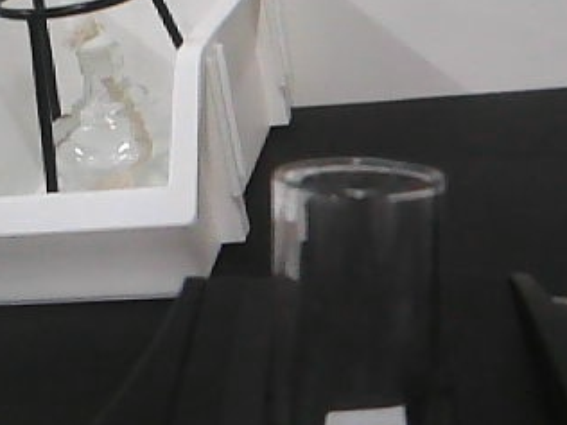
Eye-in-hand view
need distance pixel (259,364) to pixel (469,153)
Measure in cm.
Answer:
42 cm
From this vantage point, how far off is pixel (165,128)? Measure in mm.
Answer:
498 mm
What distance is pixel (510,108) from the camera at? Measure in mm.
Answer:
546 mm
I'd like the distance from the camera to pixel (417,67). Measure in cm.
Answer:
57 cm
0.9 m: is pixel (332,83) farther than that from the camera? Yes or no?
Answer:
no
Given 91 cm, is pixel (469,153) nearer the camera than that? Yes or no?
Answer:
yes
